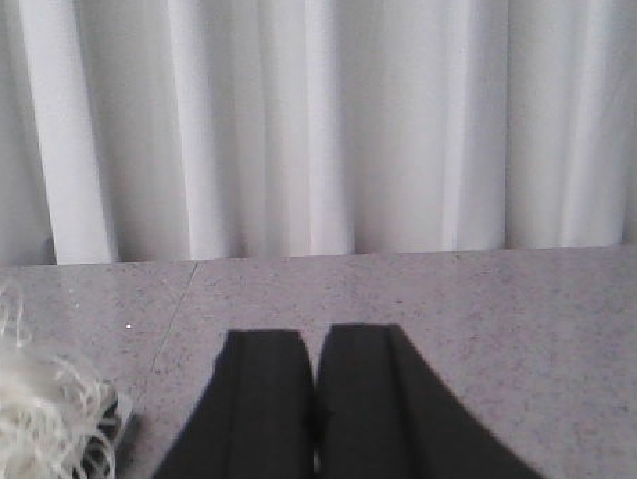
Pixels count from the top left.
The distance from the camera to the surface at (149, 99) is 71 centimetres.
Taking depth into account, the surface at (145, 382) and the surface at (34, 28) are 37 centimetres apart.
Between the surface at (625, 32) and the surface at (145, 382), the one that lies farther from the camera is the surface at (625, 32).
